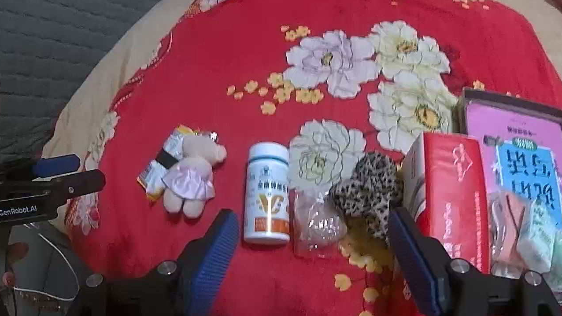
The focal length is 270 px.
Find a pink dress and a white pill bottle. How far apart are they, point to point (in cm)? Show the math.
Pink dress: pixel (193, 180), depth ≈ 28.9 cm
White pill bottle: pixel (268, 193), depth ≈ 27.4 cm
Gap in the image plane ≈ 9.3 cm
Depth gap = 28.9 − 27.4 = 1.5 cm
Straight-line distance = √(gap in the image plane² + depth gap²) = √(9.3² + 1.5²) = 9.4 cm
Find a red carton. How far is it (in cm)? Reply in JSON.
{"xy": [450, 200], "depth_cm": 21.1}
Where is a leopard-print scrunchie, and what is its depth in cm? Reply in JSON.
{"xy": [369, 189], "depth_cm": 25.9}
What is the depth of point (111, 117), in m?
0.389
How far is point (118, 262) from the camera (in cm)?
27.0
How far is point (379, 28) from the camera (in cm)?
47.5
